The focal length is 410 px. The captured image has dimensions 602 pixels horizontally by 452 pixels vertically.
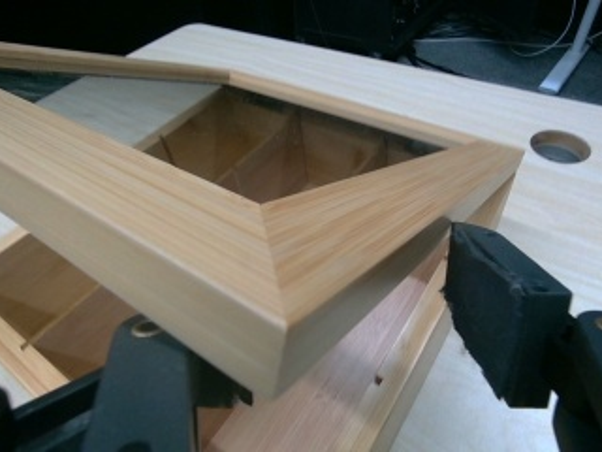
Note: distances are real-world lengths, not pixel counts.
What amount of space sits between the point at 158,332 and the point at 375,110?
0.236 m

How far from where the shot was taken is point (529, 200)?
1.021 feet

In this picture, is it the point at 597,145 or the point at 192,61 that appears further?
the point at 192,61

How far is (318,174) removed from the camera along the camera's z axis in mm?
320

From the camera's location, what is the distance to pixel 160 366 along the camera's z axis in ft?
0.202

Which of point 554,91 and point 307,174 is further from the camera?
point 554,91

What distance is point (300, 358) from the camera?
61 millimetres

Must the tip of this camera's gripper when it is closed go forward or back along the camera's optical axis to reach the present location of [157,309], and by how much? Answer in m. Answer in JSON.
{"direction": "back", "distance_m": 0.042}

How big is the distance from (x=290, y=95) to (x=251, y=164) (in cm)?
6.7

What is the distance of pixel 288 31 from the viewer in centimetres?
182.4

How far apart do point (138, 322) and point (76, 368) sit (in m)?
0.164

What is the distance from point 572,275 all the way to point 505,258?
23.4cm

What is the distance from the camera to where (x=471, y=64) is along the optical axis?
1.735 m

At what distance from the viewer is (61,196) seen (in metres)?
0.076

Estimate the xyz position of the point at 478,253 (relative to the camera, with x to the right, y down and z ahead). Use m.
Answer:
(0.036, 0.006, 0.081)

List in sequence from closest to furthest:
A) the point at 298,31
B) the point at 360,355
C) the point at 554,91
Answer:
the point at 360,355
the point at 554,91
the point at 298,31

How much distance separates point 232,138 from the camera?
33.6 centimetres

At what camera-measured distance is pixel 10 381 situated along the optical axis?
261 millimetres

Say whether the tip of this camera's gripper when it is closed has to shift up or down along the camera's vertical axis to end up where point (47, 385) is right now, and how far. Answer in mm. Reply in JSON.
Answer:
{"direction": "down", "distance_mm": 59}

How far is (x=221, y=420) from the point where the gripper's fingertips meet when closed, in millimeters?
158

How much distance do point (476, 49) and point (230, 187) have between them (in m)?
1.947

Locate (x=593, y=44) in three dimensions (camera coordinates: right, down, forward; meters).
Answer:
(1.304, -0.810, 1.740)

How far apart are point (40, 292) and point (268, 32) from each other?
1491 mm

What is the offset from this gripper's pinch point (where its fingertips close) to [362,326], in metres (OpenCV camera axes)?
(0.023, 0.056, 0.140)

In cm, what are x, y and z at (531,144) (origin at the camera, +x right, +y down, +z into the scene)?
(21.3, -7.6, 36.5)

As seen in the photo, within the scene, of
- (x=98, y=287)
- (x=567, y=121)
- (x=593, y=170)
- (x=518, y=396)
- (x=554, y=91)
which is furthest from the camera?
(x=554, y=91)

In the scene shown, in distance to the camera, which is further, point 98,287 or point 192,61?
point 192,61
